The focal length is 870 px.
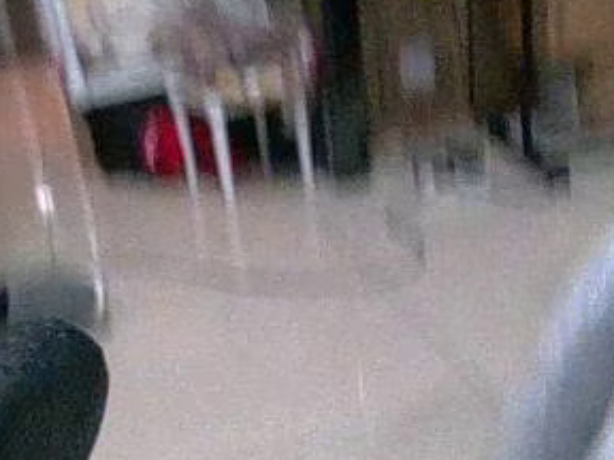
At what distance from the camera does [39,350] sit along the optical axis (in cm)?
8.6

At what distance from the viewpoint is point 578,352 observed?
72.5 cm

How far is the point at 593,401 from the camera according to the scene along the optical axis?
71.8 cm

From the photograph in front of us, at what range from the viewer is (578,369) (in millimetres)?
724
